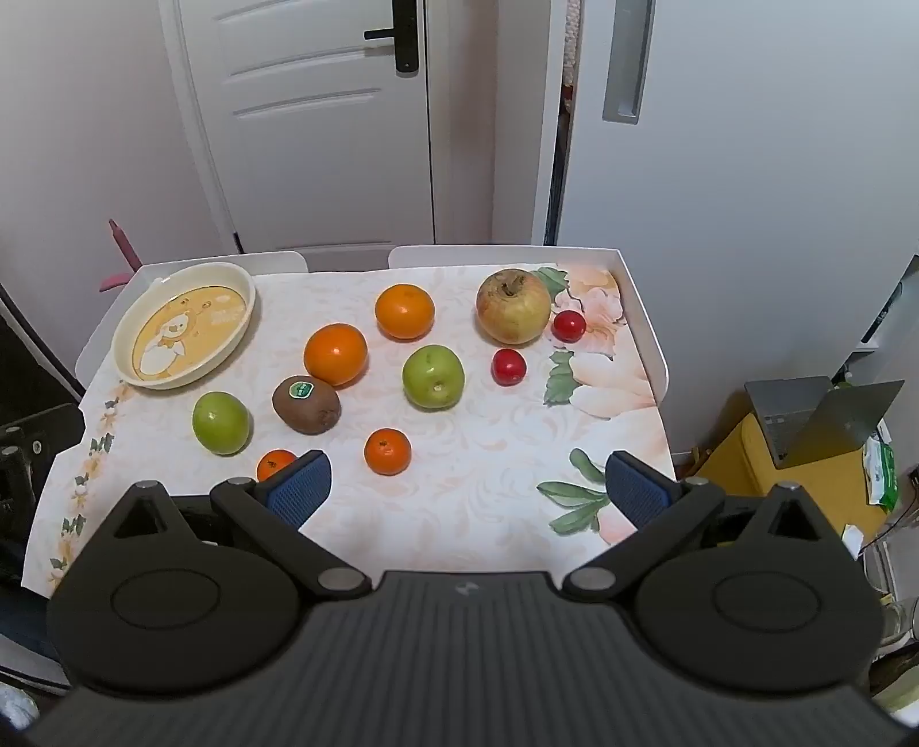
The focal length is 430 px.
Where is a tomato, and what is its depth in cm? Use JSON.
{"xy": [509, 366], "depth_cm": 38.4}
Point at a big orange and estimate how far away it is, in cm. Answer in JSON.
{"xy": [336, 349], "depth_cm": 36.8}
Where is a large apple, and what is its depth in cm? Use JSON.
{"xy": [512, 301], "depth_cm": 39.0}
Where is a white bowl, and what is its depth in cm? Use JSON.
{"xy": [186, 281], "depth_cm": 47.7}
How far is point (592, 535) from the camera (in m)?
0.298
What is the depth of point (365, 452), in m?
0.329
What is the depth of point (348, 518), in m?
0.309
